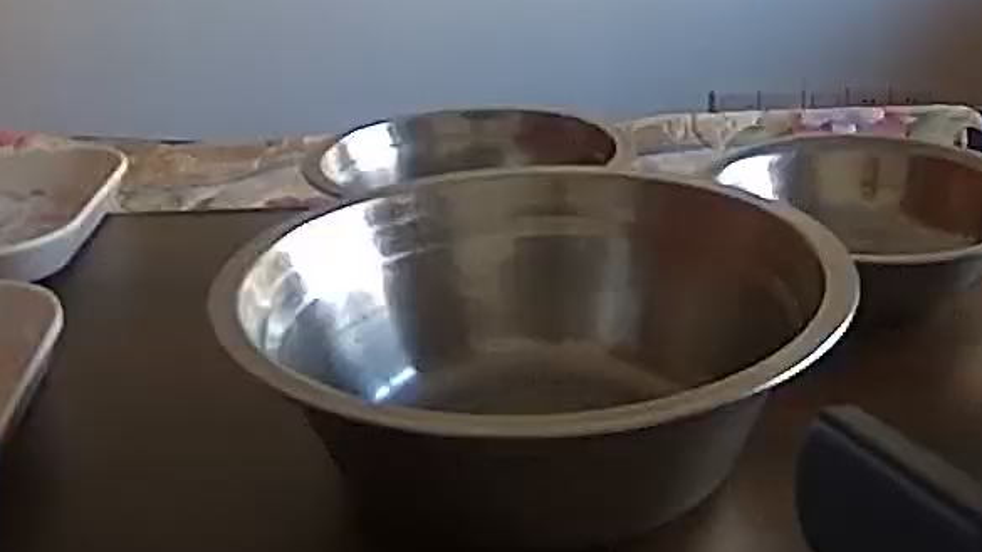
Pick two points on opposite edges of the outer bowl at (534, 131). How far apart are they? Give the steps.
Actual size: about 12.2 cm
Edge pixels: (302, 165), (607, 128)
Apparent size = sqrt((607 - 302)^2 + (165 - 128)^2) = 307 px
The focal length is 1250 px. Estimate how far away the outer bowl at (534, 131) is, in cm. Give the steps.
Distance = focal length * actual size / apparent size = 1250 * 12.2 / 307 = 49.7 cm
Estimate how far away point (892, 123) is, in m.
1.387
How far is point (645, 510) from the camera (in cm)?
28.7
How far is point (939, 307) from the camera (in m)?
0.401
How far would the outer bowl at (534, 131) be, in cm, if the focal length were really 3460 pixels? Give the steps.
Distance = focal length * actual size / apparent size = 3460 * 12.2 / 307 = 137.5 cm
